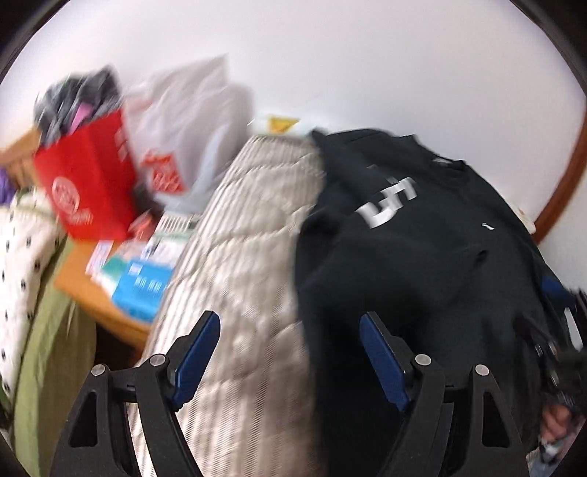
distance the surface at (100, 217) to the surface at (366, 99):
58.2 centimetres
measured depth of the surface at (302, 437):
12.5 centimetres
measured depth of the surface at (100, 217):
33.9 centimetres
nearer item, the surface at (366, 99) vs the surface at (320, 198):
the surface at (320, 198)
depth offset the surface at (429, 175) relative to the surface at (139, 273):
7.2 centimetres
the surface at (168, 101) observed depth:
26.6 centimetres
